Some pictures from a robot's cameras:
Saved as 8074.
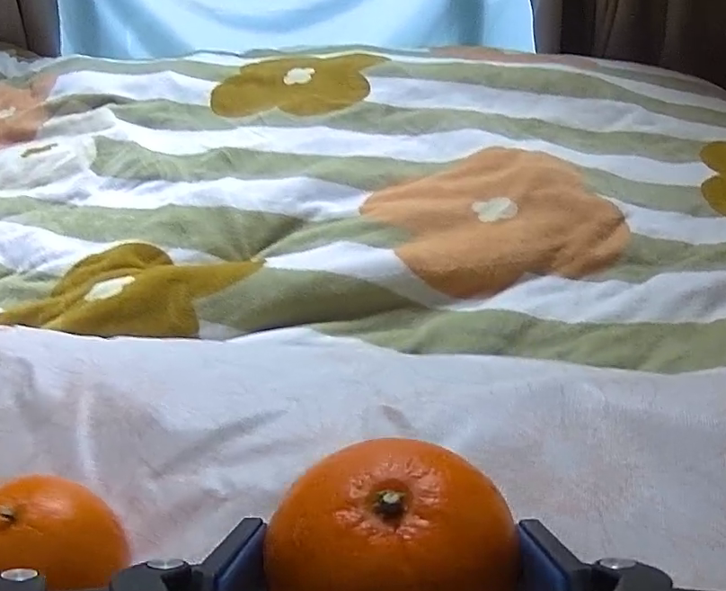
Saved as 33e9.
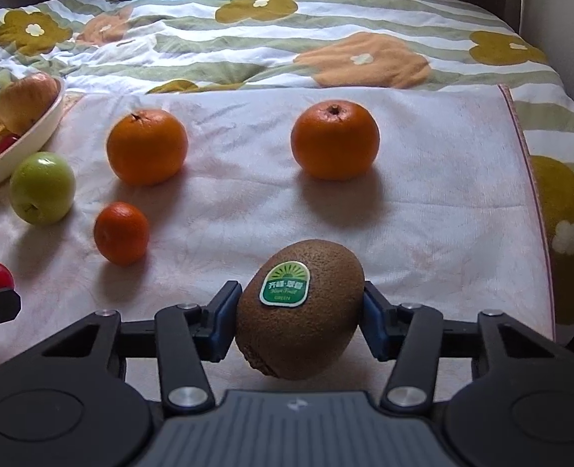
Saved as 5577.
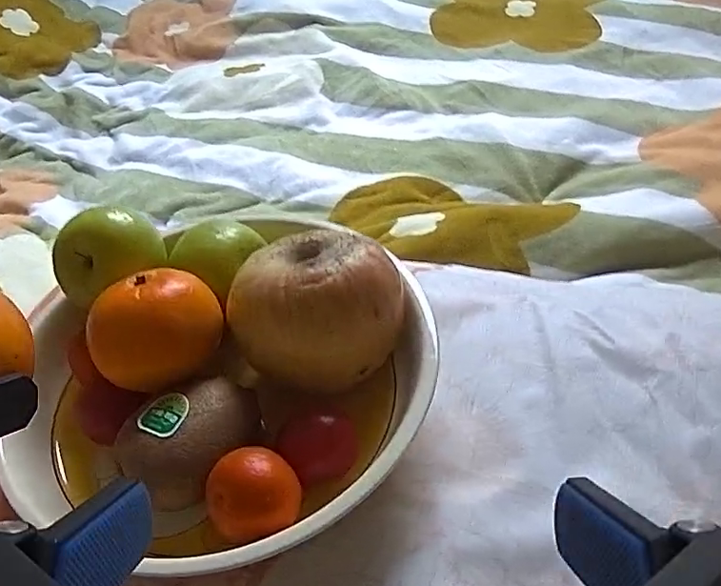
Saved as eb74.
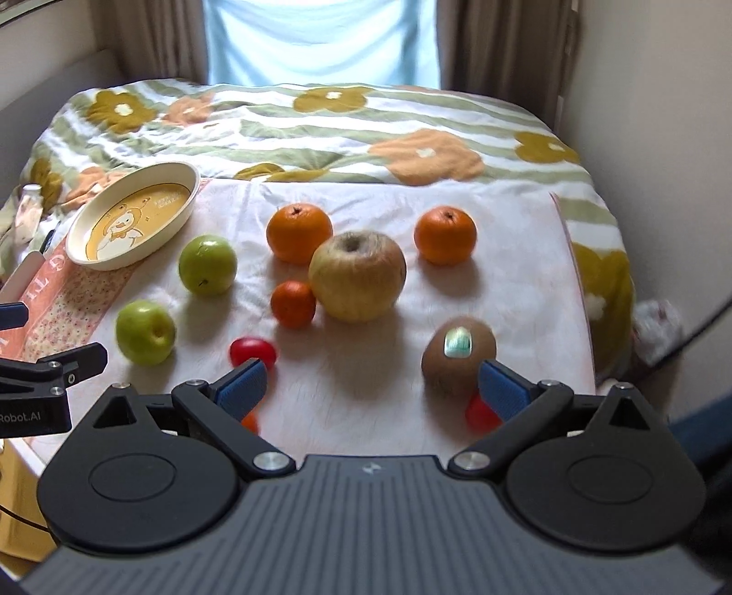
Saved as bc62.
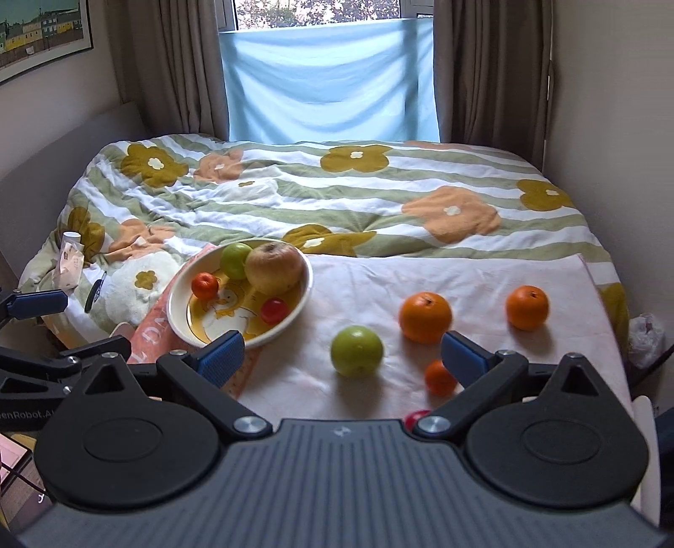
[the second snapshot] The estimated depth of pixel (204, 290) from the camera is 198 mm.
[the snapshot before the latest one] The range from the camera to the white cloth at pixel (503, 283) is 292 mm.
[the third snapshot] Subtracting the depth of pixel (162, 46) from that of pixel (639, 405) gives -843 mm.
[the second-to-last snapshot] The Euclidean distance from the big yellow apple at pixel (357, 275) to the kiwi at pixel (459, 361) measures 89 mm.
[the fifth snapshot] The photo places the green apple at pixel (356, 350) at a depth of 291 mm.
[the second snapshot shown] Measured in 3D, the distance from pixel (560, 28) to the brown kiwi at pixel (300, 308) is 1158 mm.
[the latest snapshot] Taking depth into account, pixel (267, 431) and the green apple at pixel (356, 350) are 242 mm apart.
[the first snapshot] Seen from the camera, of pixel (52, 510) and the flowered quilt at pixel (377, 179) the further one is the flowered quilt at pixel (377, 179).
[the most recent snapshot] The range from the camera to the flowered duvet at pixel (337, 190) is 995 mm.
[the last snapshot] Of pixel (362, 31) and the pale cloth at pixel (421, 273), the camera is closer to the pale cloth at pixel (421, 273).
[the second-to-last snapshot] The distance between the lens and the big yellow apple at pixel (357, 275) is 234 mm.
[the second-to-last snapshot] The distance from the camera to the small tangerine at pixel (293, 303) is 250 mm.
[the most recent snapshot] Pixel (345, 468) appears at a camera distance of 45 mm.
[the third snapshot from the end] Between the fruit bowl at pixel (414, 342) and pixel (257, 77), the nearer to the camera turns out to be the fruit bowl at pixel (414, 342).
